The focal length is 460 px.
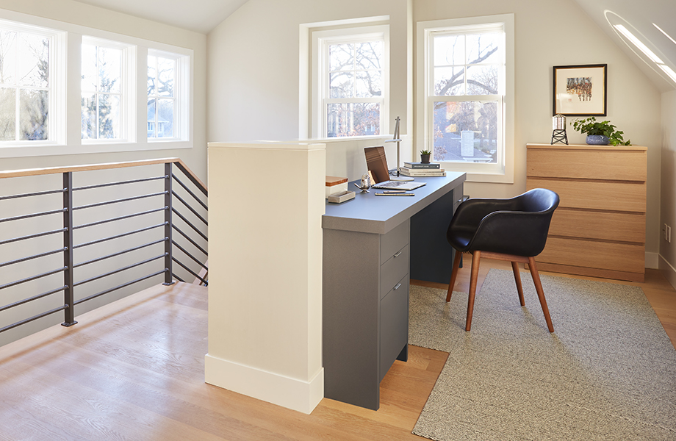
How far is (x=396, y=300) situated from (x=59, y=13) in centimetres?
381

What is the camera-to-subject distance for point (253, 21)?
5105mm

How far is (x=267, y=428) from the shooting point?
5.65 feet

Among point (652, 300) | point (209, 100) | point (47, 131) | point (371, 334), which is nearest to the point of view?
point (371, 334)

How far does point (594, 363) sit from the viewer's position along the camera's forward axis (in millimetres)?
2254

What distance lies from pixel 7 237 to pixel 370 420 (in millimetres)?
3373

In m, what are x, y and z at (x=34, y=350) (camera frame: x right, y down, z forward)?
(-1.50, 0.64, 2.30)

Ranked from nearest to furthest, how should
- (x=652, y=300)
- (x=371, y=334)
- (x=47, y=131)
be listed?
1. (x=371, y=334)
2. (x=652, y=300)
3. (x=47, y=131)

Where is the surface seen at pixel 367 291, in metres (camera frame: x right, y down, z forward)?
(0.11, 0.28, 1.81)

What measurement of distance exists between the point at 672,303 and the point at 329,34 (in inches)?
153

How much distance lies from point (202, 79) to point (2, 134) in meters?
2.23

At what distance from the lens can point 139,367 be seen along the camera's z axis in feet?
7.07

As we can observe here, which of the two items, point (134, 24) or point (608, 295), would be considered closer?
point (608, 295)

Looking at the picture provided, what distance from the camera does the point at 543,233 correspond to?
8.32 feet

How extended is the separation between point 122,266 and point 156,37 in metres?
2.37

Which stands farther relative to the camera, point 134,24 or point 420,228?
point 134,24

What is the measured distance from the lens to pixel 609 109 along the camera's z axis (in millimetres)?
3990

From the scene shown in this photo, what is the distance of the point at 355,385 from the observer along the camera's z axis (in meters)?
1.88

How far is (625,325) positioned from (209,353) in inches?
92.6

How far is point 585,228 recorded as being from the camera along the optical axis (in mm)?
3725

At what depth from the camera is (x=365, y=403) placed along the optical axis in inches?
73.4

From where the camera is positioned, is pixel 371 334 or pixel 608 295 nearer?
pixel 371 334

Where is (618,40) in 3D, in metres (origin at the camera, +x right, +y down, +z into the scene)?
(2.22, -1.42, 3.67)
